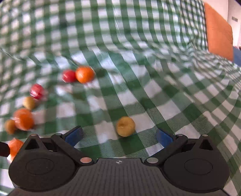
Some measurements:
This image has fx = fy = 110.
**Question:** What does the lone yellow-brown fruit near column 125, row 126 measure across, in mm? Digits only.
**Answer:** 27

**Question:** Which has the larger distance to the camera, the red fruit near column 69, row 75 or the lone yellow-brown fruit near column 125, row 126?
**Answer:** red fruit

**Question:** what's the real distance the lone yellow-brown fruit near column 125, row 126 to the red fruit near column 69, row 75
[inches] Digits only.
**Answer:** 6.4

